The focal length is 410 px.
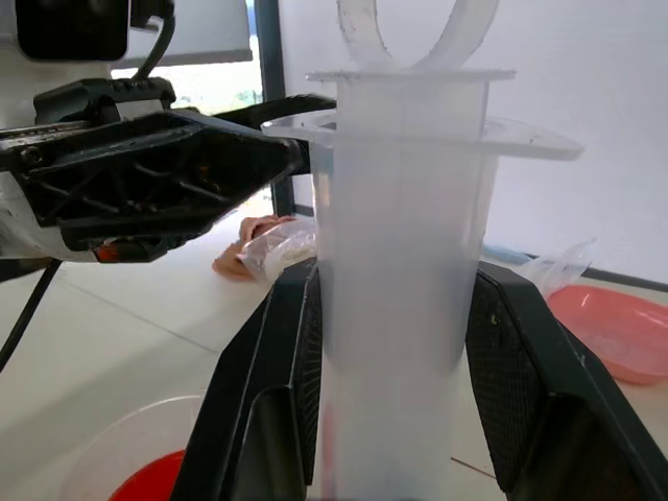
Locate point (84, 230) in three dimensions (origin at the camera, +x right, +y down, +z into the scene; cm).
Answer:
(-6.8, -0.6, 11.4)

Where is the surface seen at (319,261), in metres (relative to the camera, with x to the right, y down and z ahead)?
(-0.002, 0.003, 0.091)

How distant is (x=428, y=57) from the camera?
0.07 m

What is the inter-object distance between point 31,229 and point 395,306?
0.362ft

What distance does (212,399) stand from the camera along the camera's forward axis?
6.0cm

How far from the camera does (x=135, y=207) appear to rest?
108 millimetres

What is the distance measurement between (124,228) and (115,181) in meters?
0.01

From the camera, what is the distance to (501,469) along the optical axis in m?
0.07

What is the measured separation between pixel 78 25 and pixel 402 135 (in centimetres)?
12.5

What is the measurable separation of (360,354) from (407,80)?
5.4cm

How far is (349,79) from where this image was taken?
72mm

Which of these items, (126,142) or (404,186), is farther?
(126,142)

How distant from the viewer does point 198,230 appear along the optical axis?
11.2 centimetres

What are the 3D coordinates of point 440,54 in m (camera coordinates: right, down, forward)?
(0.020, -0.035, 0.073)

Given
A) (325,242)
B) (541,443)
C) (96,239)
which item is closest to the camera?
(541,443)

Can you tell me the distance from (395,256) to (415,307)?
12mm

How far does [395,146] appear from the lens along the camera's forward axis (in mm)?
72

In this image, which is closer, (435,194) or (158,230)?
(435,194)

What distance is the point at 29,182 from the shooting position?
0.11m

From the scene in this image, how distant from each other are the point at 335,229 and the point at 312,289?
0.01 m

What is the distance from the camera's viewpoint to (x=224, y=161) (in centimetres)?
10.3

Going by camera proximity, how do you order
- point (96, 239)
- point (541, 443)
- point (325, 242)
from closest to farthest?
point (541, 443)
point (325, 242)
point (96, 239)

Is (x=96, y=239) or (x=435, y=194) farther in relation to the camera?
(x=96, y=239)
